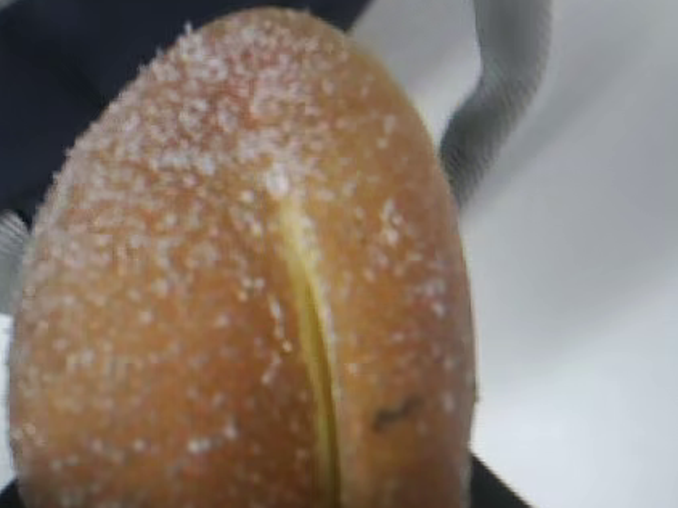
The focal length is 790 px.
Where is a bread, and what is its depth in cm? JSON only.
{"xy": [245, 362], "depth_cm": 7.4}
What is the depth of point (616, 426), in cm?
29.0
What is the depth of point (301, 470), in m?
0.074
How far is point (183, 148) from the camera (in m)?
0.080
